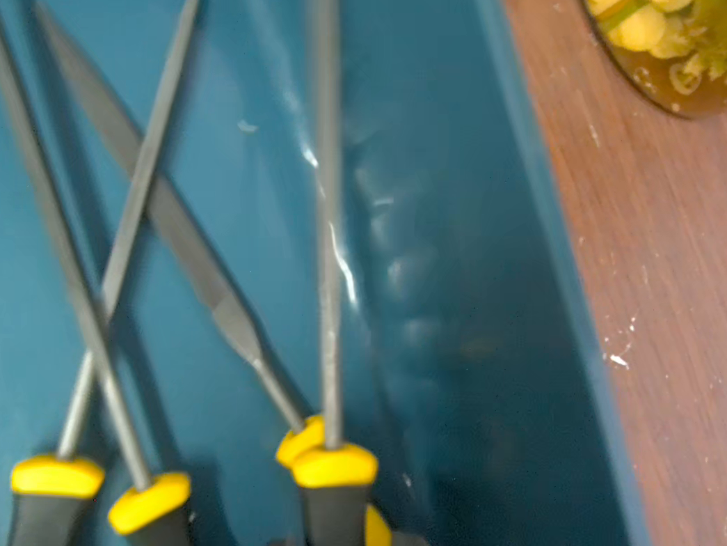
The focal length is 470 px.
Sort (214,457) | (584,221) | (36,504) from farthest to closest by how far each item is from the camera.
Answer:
(584,221) > (214,457) > (36,504)

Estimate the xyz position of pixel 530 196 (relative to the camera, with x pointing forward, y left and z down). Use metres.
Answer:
(0.089, -0.030, -0.013)

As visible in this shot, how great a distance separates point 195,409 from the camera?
0.114 metres

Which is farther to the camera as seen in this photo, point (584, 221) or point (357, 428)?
point (584, 221)

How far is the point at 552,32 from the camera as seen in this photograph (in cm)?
21.4

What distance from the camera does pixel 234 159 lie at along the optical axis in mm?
127

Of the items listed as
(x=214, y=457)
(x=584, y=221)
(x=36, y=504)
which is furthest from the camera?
(x=584, y=221)

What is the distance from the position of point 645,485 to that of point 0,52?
0.863 ft

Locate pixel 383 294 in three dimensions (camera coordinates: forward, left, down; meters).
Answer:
(0.124, -0.005, 0.006)

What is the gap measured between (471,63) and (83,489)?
11.3 centimetres

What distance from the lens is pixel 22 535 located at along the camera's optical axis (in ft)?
0.287

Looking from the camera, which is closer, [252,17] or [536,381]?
[536,381]

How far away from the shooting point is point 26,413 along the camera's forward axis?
9.7 cm

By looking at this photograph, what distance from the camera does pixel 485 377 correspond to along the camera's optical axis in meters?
0.107

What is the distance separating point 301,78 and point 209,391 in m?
0.081

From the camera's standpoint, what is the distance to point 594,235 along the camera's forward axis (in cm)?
21.3

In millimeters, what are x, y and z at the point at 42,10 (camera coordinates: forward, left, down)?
(109, 78, -59)

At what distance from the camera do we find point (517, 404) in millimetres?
102

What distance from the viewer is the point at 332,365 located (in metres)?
0.113

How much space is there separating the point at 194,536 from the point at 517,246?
3.77 inches

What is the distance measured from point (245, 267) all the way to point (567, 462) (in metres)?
0.086

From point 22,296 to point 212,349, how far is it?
0.045 metres

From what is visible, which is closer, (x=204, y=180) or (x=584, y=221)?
(x=204, y=180)
